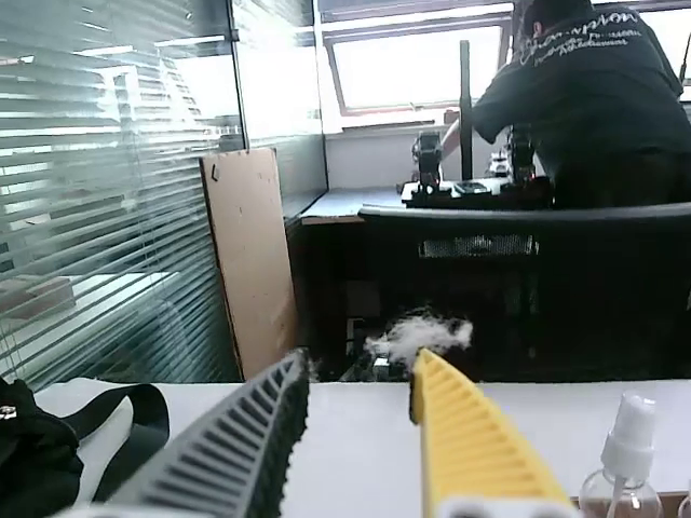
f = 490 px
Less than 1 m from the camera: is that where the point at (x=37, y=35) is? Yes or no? yes
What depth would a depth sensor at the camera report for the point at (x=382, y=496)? That's 0.43 m.
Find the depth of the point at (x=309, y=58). Estimated at 1.95 m.
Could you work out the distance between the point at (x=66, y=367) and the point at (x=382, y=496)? Around 0.62 m.
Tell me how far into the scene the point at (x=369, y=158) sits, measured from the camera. About 2.18 m.
